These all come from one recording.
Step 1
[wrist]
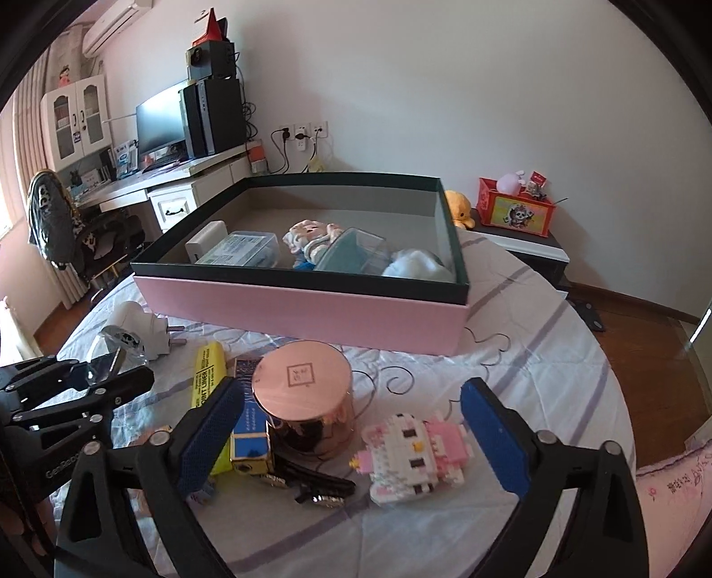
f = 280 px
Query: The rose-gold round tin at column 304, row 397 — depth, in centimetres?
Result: 10.5
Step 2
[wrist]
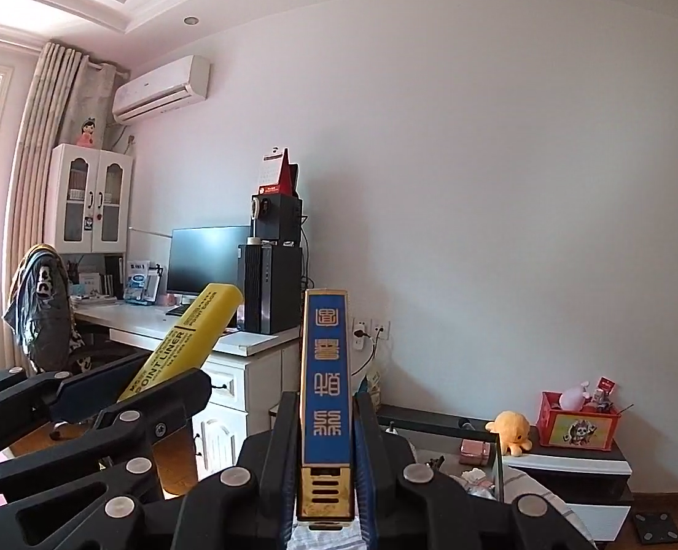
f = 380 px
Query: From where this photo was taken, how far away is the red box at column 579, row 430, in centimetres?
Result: 114.2
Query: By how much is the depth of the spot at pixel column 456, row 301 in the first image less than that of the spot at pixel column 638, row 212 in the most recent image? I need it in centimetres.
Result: 109.1
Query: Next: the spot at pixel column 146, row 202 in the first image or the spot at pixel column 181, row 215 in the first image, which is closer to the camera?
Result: spot at pixel column 181, row 215 in the first image
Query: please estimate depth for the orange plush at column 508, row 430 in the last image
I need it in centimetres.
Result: 117.9
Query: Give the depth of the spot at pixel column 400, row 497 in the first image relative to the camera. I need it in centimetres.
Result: 9.3
